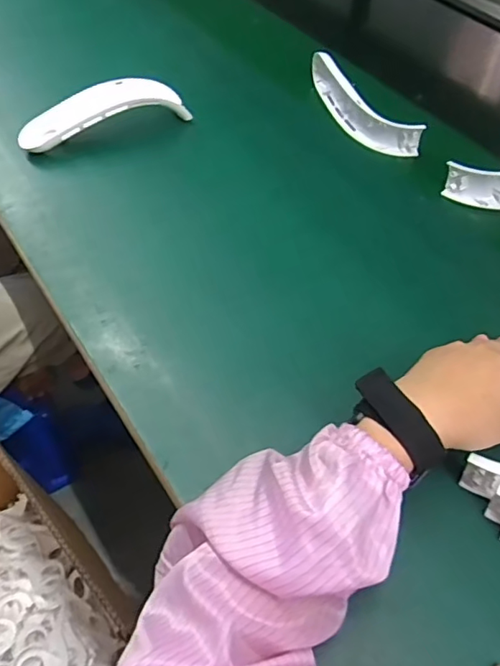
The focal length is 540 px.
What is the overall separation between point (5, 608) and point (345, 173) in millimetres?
750

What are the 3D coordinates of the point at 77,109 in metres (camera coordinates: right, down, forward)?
(-0.205, -0.268, 0.627)

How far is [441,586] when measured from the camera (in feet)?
1.239

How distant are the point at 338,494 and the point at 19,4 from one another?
0.956 m

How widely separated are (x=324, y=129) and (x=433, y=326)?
32.3cm

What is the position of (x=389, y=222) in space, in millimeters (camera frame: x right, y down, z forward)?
(147, -118, 558)

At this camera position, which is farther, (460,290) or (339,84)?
(339,84)

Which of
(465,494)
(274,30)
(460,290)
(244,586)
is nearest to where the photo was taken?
(244,586)

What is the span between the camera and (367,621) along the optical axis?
0.370 metres

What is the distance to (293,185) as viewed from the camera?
631 millimetres

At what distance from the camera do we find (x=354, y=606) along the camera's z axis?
374 mm

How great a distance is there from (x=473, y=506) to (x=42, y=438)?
91.2cm

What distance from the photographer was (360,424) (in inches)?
14.02

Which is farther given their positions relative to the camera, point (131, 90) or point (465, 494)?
point (131, 90)

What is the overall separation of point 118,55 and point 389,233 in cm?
51.3

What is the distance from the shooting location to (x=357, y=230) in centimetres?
57.1

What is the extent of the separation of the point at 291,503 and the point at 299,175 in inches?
16.84

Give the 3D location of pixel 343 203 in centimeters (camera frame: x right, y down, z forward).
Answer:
(10.6, -14.9, 59.7)

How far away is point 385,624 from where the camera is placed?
369 millimetres

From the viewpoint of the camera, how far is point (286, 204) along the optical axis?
62.4 cm

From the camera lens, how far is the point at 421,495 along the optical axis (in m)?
0.407

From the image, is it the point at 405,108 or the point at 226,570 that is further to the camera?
the point at 405,108

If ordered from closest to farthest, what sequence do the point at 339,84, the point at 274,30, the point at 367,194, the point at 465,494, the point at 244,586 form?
the point at 244,586, the point at 465,494, the point at 367,194, the point at 339,84, the point at 274,30
